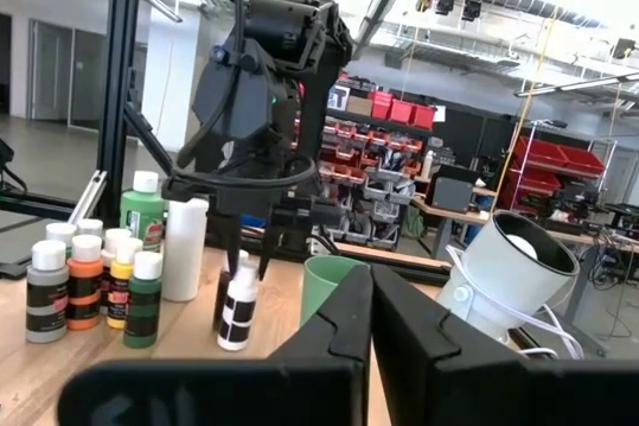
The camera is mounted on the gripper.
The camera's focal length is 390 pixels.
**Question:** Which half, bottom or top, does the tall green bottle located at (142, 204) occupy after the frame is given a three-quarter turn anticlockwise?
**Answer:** top

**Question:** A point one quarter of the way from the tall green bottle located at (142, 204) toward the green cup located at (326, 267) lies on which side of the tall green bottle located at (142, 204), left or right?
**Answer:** right

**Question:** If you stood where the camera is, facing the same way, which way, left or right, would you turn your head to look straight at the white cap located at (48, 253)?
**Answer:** left

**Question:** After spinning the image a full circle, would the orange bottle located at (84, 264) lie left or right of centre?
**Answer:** left

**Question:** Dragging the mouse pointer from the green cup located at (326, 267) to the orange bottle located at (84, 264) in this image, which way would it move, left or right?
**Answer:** left

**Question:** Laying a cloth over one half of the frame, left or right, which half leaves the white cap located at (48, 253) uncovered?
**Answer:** right

